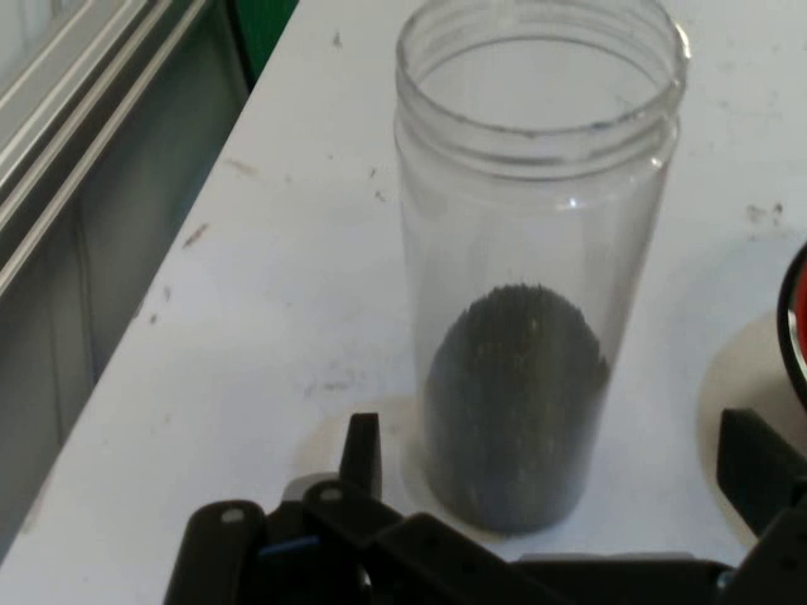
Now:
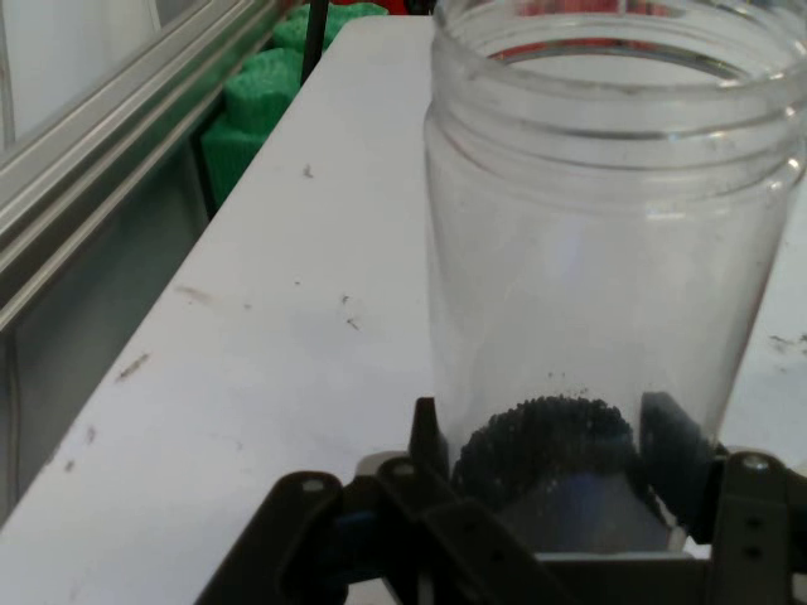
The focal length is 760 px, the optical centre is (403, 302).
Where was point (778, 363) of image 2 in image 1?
[750, 232]
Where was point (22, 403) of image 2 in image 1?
[90, 253]
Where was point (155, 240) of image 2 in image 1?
[194, 94]
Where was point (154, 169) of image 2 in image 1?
[190, 29]
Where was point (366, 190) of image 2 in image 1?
[392, 62]
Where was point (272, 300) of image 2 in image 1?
[310, 174]
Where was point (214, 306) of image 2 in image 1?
[259, 180]
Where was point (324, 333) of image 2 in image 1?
[355, 205]
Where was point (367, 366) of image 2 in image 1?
[392, 235]
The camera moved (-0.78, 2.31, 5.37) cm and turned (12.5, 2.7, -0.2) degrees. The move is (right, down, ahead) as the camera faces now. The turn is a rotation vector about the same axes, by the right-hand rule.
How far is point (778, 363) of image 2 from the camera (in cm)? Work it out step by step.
Same point in image 1: (750, 232)
Lens distortion: small
Corrected for the turn = (750, 232) rotated by (-12.5, -2.7, 0.2) degrees = (709, 399)
Disparity in x = 709 - 778 = -69 px
Pixels from centre = 709 - 403 = 306 px
Depth = (focal length * move right - pixels from centre * move ahead) / disparity = (760 * (-0.78) - 306 * 5.37) / (-69) = (-592.8 - 1643.22) / (-69) = -2236.02 / (-69) = 32.4 cm
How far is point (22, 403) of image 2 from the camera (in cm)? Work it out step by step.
Same point in image 1: (90, 253)
Lens distortion: small
Corrected for the turn = (90, 253) rotated by (-12.5, -2.7, 0.2) degrees = (44, 419)
Disparity in x = 44 - 22 = 22 px
Pixels from centre = 44 - 403 = -359 px
Depth = (focal length * move right - pixels from centre * move ahead) / disparity = (760 * (-0.78) - (-359) * 5.37) / 22 = (-592.8 - (-1927.83)) / 22 = 1335.03 / 22 = 60.7 cm
